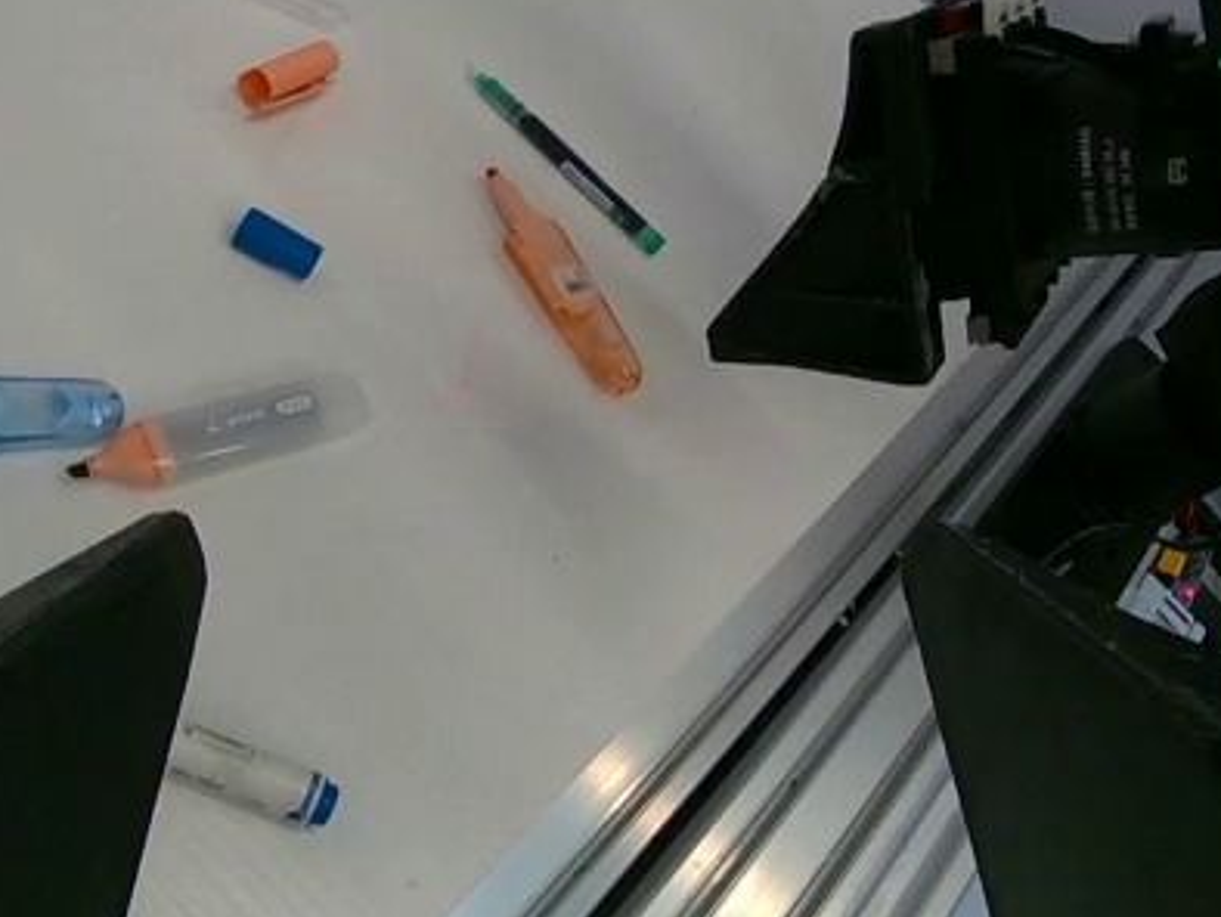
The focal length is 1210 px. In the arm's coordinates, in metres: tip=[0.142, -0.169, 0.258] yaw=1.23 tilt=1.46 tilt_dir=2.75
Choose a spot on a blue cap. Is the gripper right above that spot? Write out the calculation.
Blue cap: pixel (268, 240)
Going straight down, the gripper lands at: (204, 896)
Gap right in the image ≈ -0.018 m (measured in the arm's xy plane; from this camera angle, the point appears right of the landing spot)
Gap up in the image ≈ 0.228 m
Image right, in the arm's axes = (cos(yaw), sin(yaw)) = (cos(1.23), sin(1.23)) = (0.334, 0.942)
Image up, in the arm's axes = (-sin(yaw), cos(yaw)) = (-0.942, 0.334)
Move = gap right · image right + gap up · image up = -0.018 · (0.334, 0.942) + 0.228 · (-0.942, 0.334) = (-0.221, 0.059) m
New position = tip + move = (0.142, -0.169) + (-0.221, 0.059) = (-0.079, -0.110) m
Distance to move = √((-0.221)² + 0.059²) = 0.229 m
Lined up (within 0.02 m)? 0.229 ≥ 0.02, so no
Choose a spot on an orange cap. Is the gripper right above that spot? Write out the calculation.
Orange cap: pixel (295, 75)
Going straight down, the gripper lands at: (204, 896)
Gap right in the image ≈ -0.020 m (measured in the arm's xy plane; from this camera angle, the point appears right of the landing spot)
Gap up in the image ≈ 0.309 m
Image right, in the arm's axes = (cos(yaw), sin(yaw)) = (cos(1.23), sin(1.23)) = (0.334, 0.942)
Image up, in the arm's axes = (-sin(yaw), cos(yaw)) = (-0.942, 0.334)
Move = gap right · image right + gap up · image up = -0.020 · (0.334, 0.942) + 0.309 · (-0.942, 0.334) = (-0.298, 0.084) m
New position = tip + move = (0.142, -0.169) + (-0.298, 0.084) = (-0.156, -0.085) m
Distance to move = √((-0.298)² + 0.084²) = 0.310 m
Lined up (within 0.02 m)? 0.310 ≥ 0.02, so no
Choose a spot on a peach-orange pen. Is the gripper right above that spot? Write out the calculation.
Peach-orange pen: pixel (543, 252)
Going straight down, the gripper lands at: (204, 896)
Gap right in the image ≈ 0.092 m
Gap up in the image ≈ 0.260 m
Image right, in the arm's axes = (cos(yaw), sin(yaw)) = (cos(1.23), sin(1.23)) = (0.334, 0.942)
Image up, in the arm's axes = (-sin(yaw), cos(yaw)) = (-0.942, 0.334)
Move = gap right · image right + gap up · image up = 0.092 · (0.334, 0.942) + 0.260 · (-0.942, 0.334) = (-0.214, 0.174) m
New position = tip + move = (0.142, -0.169) + (-0.214, 0.174) = (-0.072, 0.005) m
Distance to move = √((-0.214)² + 0.174²) = 0.276 m
Lined up (within 0.02 m)? 0.276 ≥ 0.02, so no
